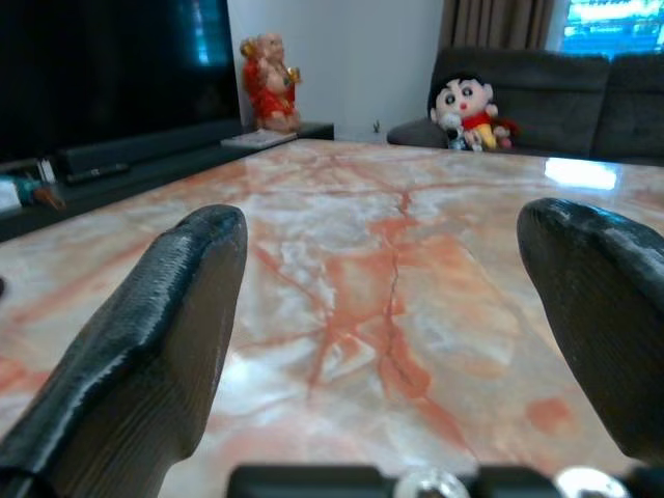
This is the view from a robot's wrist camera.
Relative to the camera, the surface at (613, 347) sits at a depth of 0.071 m.
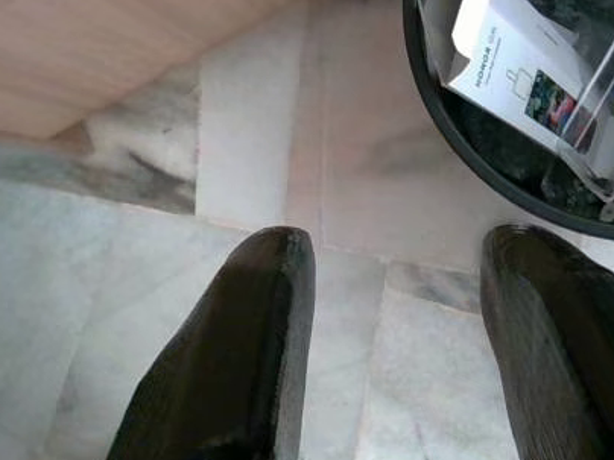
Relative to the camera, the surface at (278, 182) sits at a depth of 0.709 m.
